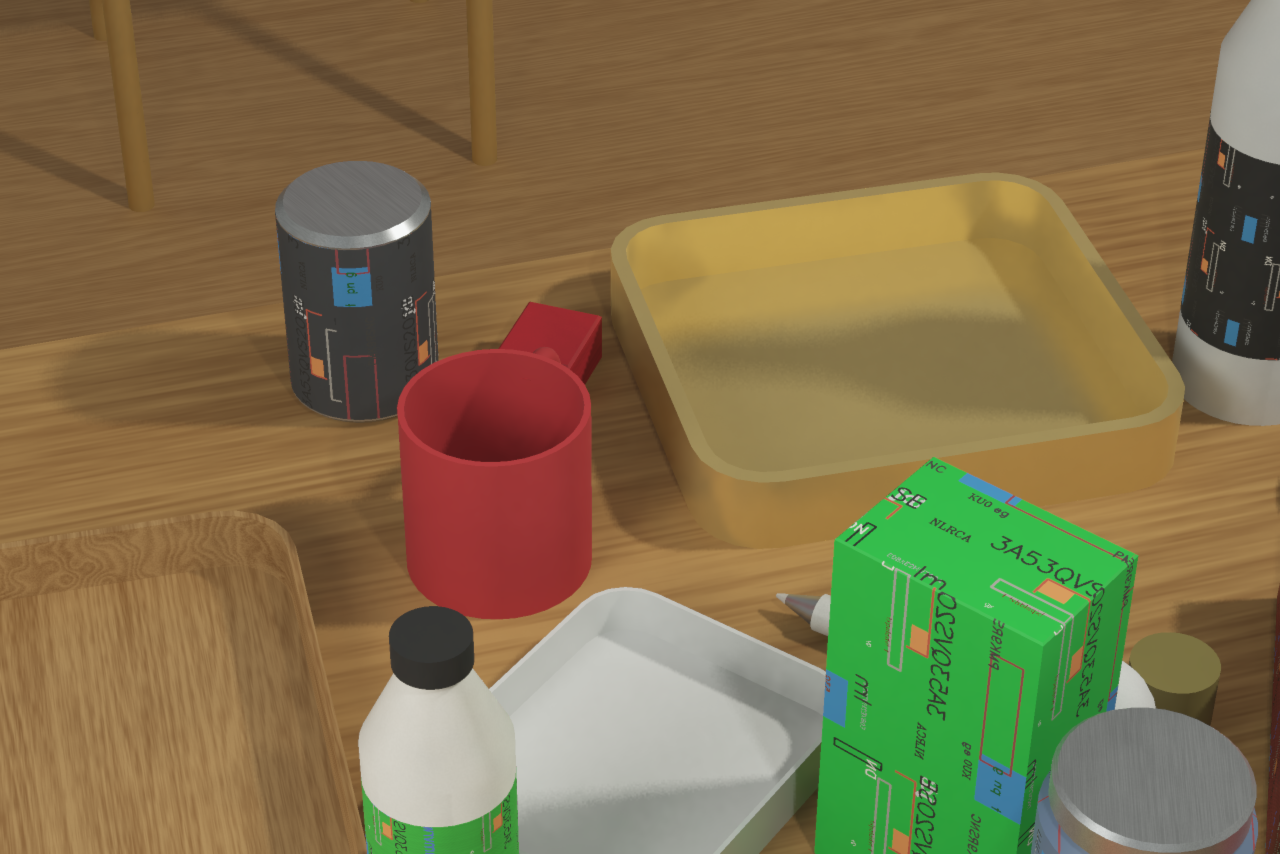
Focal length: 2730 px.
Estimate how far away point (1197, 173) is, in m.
1.52
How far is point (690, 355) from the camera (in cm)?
138.1
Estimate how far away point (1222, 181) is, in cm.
127.8
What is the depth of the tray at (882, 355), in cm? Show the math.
True size ≈ 24.9 cm
Edges: (641, 394), (1139, 315)
Size in the image = √((1139 - 641)² + (394 - 315)²) = 504 px
Distance = focal length × true size / size in the image = 2730 × 24.9 / 504 = 134.9 cm
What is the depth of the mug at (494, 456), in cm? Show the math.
True size ≈ 12.2 cm
Edges: (491, 349), (501, 618)
Size in the image = √((501 - 491)² + (618 - 349)²) = 269 px
Distance = focal length × true size / size in the image = 2730 × 12.2 / 269 = 123.8 cm
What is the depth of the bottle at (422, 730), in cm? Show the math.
True size ≈ 5.5 cm
Edges: (360, 733), (513, 728)
Size in the image = √((513 - 360)² + (733 - 728)²) = 153 px
Distance = focal length × true size / size in the image = 2730 × 5.5 / 153 = 98.1 cm
